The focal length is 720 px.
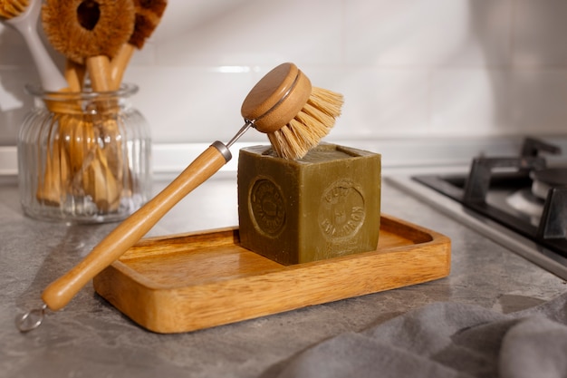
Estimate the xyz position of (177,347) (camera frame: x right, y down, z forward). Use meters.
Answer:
(-0.08, 0.12, 0.53)

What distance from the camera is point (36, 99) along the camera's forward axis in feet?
3.30

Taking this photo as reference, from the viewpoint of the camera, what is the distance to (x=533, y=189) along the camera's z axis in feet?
3.29

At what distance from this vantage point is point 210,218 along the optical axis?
893 mm

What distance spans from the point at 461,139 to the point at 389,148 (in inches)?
5.7

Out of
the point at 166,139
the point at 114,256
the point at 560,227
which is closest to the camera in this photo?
the point at 114,256

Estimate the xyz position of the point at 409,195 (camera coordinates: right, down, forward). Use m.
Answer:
(0.18, 0.01, 1.04)

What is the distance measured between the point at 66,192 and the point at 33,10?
21cm

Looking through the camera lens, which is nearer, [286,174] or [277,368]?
[277,368]

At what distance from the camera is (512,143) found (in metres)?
1.23

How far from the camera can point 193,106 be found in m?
1.09

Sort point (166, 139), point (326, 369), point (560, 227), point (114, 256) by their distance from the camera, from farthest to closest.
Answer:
point (166, 139)
point (560, 227)
point (114, 256)
point (326, 369)

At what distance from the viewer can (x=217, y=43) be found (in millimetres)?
1084

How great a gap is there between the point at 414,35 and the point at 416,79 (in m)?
0.07

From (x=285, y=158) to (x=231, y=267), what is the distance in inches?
4.3

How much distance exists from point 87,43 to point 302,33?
0.40 meters

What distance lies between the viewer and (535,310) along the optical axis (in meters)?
0.57

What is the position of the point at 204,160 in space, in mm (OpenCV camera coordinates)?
(-65, -23, 591)

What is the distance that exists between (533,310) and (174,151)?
2.07 feet

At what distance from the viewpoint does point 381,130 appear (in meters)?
1.19

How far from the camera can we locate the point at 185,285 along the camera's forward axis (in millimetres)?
545

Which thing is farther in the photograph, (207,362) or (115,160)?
(115,160)

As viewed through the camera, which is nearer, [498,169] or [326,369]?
[326,369]
